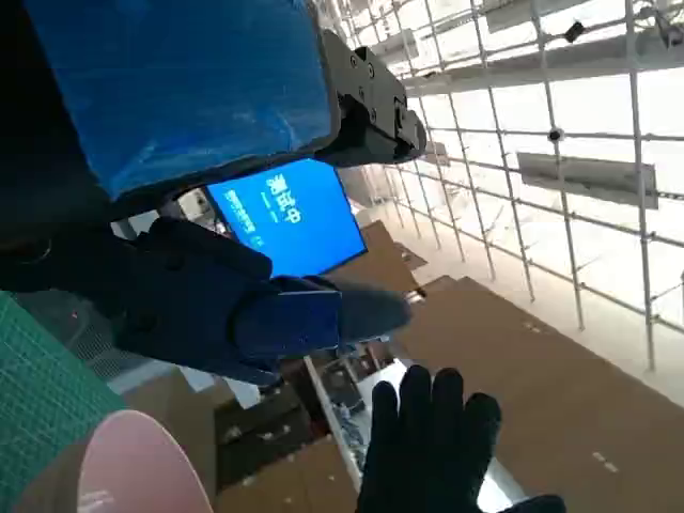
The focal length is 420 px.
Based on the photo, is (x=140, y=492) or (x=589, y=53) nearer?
(x=140, y=492)

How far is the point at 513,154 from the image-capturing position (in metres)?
3.360

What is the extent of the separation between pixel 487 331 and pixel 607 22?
189.0 centimetres

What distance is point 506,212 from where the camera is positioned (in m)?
3.796

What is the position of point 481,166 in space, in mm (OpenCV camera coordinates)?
(1272, -841, 3778)

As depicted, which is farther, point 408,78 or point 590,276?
point 408,78

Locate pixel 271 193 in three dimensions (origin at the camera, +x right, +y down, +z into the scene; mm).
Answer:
(-197, -187, 1203)

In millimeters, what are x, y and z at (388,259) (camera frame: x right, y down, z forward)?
(419, 0, 3685)

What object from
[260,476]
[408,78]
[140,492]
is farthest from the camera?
[408,78]

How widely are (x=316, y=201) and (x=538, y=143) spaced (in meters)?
2.435

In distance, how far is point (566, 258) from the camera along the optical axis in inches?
128.88

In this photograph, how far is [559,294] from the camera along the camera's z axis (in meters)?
3.404

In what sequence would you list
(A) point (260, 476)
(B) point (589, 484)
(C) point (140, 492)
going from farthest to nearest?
(A) point (260, 476), (B) point (589, 484), (C) point (140, 492)

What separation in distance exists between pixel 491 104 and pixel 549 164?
0.716 meters

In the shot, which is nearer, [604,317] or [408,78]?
[604,317]

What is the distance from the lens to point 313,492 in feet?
7.241

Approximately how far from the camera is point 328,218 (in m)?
1.312

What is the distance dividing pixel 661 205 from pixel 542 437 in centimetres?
146.3

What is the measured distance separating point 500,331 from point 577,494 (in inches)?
46.22

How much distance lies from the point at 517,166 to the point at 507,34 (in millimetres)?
976

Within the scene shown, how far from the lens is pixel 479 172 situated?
390.4 centimetres

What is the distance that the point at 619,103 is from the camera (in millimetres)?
2310

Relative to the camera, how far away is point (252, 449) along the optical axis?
272.1 cm
